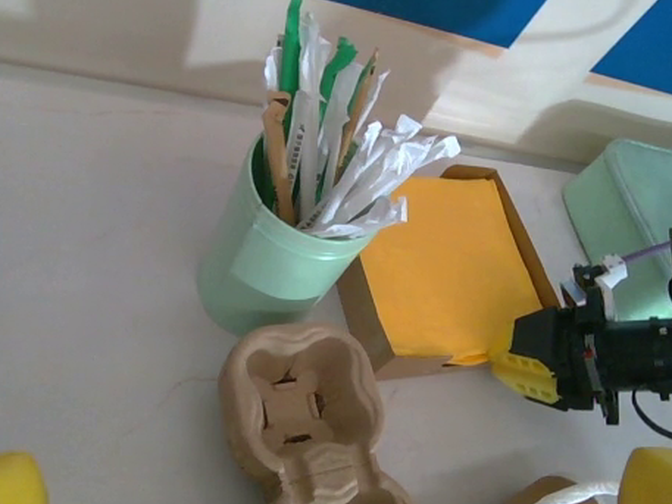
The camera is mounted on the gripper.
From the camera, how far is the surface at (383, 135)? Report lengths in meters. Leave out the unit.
0.326
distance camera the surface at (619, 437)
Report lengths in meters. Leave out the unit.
0.589
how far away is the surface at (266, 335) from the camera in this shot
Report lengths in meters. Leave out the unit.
0.403
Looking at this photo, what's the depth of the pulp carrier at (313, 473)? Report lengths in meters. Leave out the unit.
0.361
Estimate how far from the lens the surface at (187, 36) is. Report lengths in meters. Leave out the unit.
0.572
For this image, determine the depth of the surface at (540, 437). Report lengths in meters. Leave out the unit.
0.549
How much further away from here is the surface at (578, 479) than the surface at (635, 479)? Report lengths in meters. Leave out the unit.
0.448
